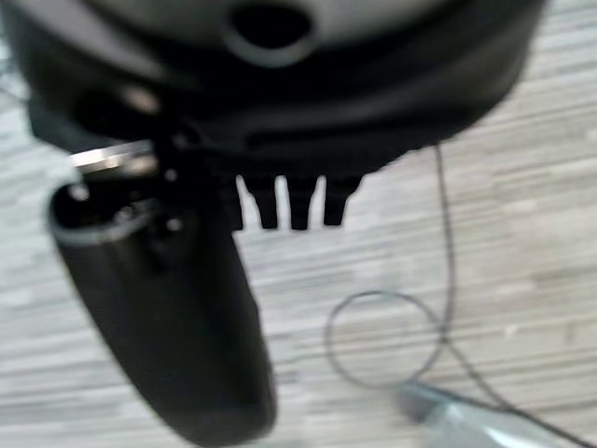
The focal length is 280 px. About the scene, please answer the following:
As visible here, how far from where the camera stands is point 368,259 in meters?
0.606

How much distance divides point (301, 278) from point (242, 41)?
1.994 ft

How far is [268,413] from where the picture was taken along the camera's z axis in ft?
0.281

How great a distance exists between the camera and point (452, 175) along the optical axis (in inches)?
22.98

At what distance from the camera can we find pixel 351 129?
5.5cm

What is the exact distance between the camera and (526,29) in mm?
46

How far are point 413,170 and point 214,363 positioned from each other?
63.0 centimetres

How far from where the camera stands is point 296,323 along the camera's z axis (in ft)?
2.033

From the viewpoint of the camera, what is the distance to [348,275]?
611 millimetres

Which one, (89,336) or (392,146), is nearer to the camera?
(392,146)

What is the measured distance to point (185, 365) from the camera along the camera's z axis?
6.3 cm

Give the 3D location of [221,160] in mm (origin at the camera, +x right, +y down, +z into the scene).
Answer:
(-16, -16, 61)

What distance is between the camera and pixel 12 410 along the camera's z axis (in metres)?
0.767

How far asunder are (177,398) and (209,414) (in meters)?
0.012

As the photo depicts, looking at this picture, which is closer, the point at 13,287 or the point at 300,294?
the point at 300,294

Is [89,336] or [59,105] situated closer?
[59,105]

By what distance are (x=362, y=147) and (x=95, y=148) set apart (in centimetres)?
5.2

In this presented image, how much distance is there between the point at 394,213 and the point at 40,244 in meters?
1.048

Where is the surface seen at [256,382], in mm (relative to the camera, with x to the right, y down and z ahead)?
(-11, 41, 77)

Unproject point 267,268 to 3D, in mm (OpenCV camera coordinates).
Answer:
(-71, 82, 661)

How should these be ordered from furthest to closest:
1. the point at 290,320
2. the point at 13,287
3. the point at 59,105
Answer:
the point at 13,287
the point at 290,320
the point at 59,105

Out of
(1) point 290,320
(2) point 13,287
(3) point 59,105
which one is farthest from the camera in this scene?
(2) point 13,287

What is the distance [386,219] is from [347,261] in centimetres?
12.4
